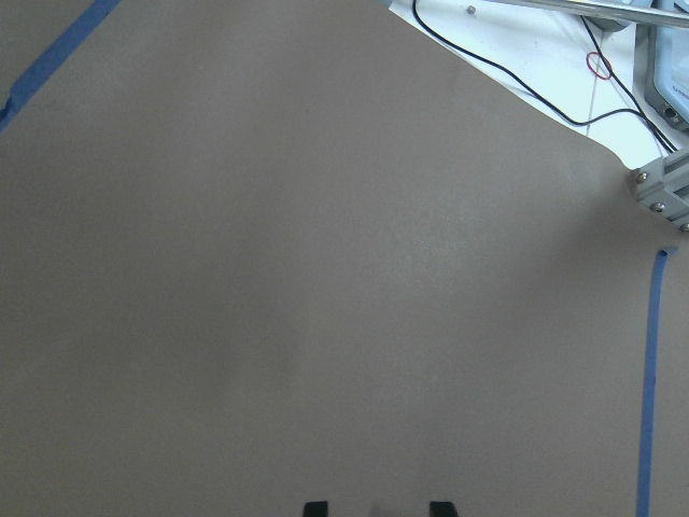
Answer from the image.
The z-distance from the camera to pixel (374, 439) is 9.6 in.
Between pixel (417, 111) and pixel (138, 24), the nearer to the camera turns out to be pixel (138, 24).
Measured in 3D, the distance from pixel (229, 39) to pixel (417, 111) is 4.9 in.
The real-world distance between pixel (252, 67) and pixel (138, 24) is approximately 2.5 in.
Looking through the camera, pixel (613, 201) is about 14.8 in away.
